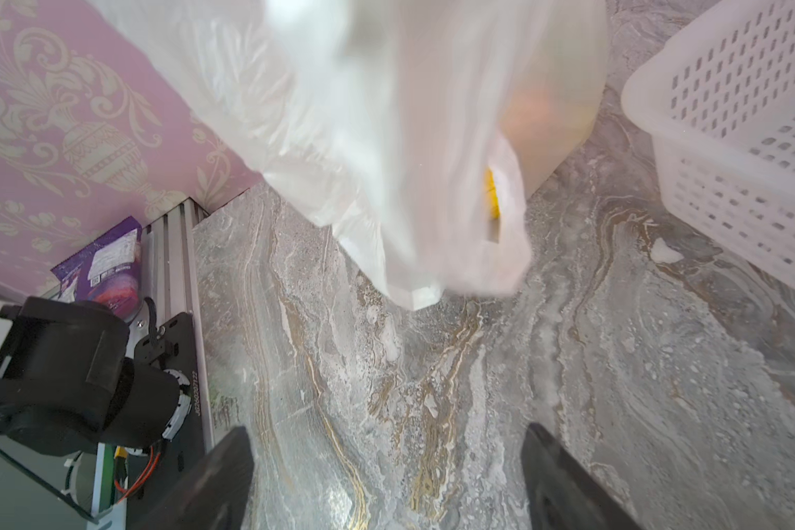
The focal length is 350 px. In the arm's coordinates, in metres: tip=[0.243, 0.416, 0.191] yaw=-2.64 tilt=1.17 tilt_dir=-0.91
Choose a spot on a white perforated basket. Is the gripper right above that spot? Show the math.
White perforated basket: at (754, 100)
Going straight down, the gripper lands at: (474, 500)
Error right in the picture ≈ 0.263 m
Error up in the picture ≈ 0.234 m
Picture right, in the arm's axes = (cos(yaw), sin(yaw)) = (cos(-2.64), sin(-2.64)) = (-0.877, -0.481)
Picture up, in the arm's axes = (-sin(yaw), cos(yaw)) = (0.481, -0.877)
Move = error right × picture right + error up × picture up = 0.263 × (-0.877, -0.481) + 0.234 × (0.481, -0.877) = (-0.118, -0.332) m
Goal = tip + move = (0.243, 0.416) + (-0.118, -0.332) = (0.125, 0.084) m
Distance to move = √((-0.118)² + (-0.332)²) = 0.352 m
Lined up (within 0.02 m)? 0.352 ≥ 0.02, so no
